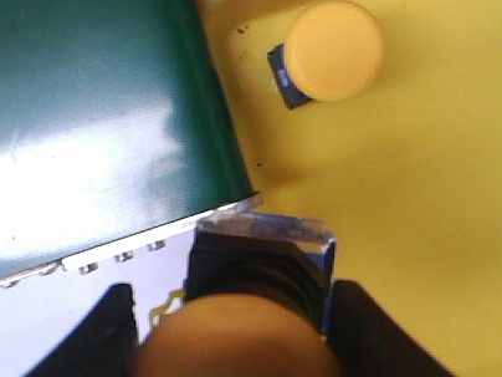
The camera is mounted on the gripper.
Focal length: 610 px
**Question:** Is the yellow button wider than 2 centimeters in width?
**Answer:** yes

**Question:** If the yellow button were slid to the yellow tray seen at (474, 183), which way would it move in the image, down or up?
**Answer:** down

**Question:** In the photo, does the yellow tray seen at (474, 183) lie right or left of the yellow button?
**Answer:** right

